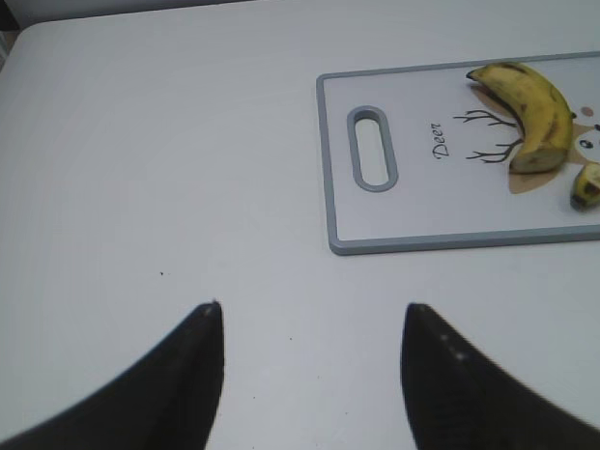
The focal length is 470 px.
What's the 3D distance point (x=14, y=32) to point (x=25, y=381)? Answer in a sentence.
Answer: A string stretched from point (x=14, y=32) to point (x=25, y=381) would measure 0.511 m.
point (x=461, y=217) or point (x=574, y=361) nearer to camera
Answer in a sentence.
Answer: Between point (x=461, y=217) and point (x=574, y=361), the one that comes first in depth is point (x=574, y=361).
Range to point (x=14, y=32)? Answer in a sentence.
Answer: The range from the camera to point (x=14, y=32) is 0.647 m.
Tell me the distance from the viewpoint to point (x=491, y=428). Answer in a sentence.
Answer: Point (x=491, y=428) lies at roughly 0.070 m from the camera.
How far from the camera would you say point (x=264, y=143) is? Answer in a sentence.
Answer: The scene depth at point (x=264, y=143) is 0.478 m.
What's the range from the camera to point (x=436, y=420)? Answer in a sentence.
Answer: Point (x=436, y=420) sits 0.096 m from the camera.
